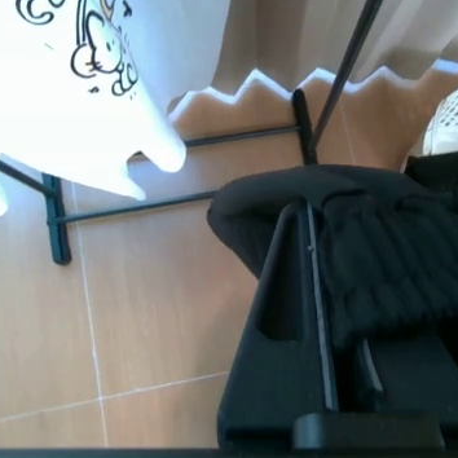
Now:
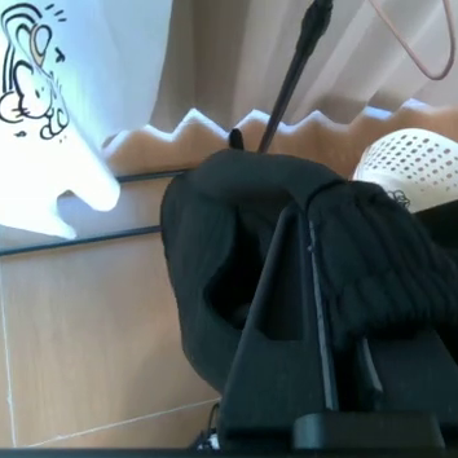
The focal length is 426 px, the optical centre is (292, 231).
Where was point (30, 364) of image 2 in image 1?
[109, 321]
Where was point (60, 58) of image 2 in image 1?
[127, 12]
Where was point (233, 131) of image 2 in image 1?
[296, 91]
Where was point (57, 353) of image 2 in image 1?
[133, 313]
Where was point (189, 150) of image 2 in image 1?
[252, 113]
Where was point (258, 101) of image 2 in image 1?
[322, 58]
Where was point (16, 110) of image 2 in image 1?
[89, 64]
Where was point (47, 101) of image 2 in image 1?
[117, 55]
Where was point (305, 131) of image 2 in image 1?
[371, 89]
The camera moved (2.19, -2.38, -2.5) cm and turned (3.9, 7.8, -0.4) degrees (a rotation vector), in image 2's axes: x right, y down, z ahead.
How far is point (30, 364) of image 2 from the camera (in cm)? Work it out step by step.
Match in image 1: (109, 321)
Lens distortion: small
With the camera's turn undone = (109, 321) rotated by (-3.9, -7.8, 0.4) degrees = (31, 358)
Disparity in y = 358 - 364 = -6 px, too small to triangulate
Depth ≈ 111.5 cm
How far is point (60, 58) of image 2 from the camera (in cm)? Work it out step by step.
Match in image 1: (127, 12)
Lens distortion: small
With the camera's turn undone = (127, 12) rotated by (-3.9, -7.8, 0.4) degrees = (65, 34)
Disparity in y = 34 - 58 = -24 px
Pixels from centre = 34 - 231 = -197 px
Depth = (focal length · move down - pixels from centre · move ahead) / disparity = (426 · (-2.38) - (-197) · (-2.5)) / (-24) = (-1013.88 - 492.5) / (-24) = -1506.38 / (-24) = 62.8 cm
